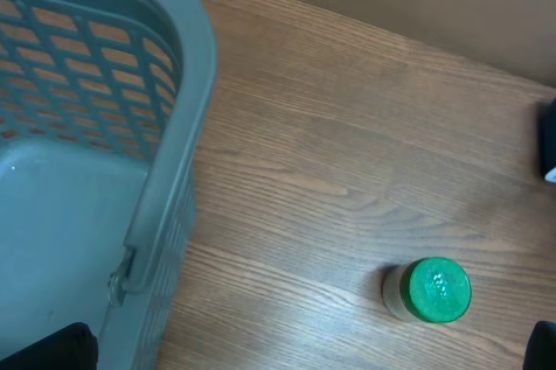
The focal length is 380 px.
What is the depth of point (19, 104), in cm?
35.2
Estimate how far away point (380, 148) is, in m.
0.501
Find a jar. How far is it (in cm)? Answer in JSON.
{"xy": [428, 291], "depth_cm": 37.2}
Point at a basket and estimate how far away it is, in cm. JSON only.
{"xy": [64, 106], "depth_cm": 34.7}
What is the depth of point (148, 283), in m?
0.176
